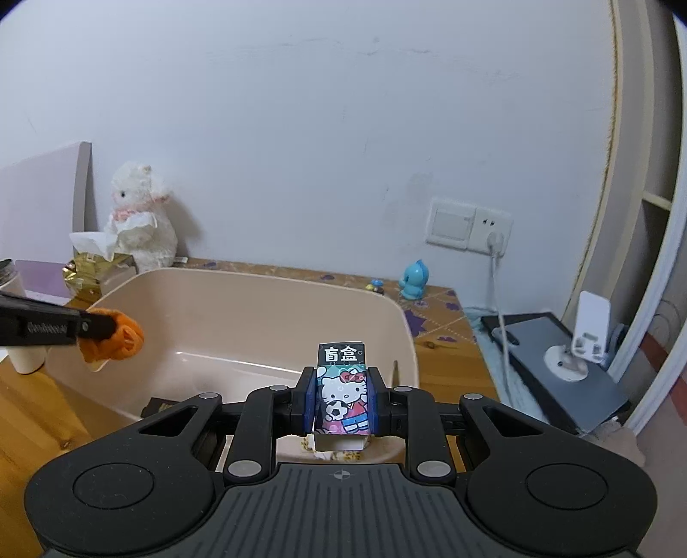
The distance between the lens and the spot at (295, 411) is 3.7 in.
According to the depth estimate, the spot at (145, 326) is 12.8 in from the camera.
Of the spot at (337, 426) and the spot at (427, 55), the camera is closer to the spot at (337, 426).
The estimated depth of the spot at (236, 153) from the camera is 21.2 in.
